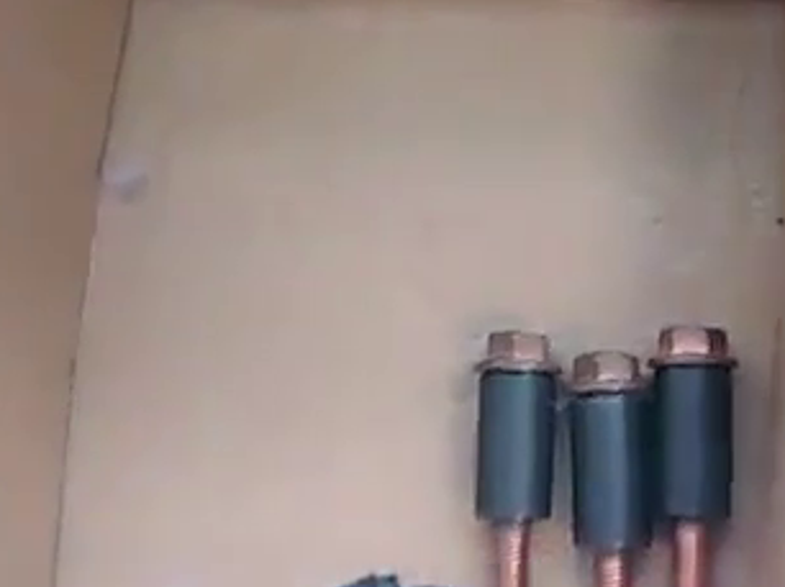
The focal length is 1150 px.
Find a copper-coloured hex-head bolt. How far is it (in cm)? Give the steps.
Pixel: (691, 362)
Edge pixels: (660, 494), (729, 494)
Span in the image = 729 − 660 = 69 px
Physical span ≈ 1.6 cm
Depth = focal length × physical span / span in the image = 1150 × 1.6 / 69 = 26.7 cm
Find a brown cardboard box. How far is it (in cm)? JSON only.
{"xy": [270, 132], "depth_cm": 30.6}
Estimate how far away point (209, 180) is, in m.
0.305
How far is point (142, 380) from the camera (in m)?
0.300
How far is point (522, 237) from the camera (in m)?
0.292
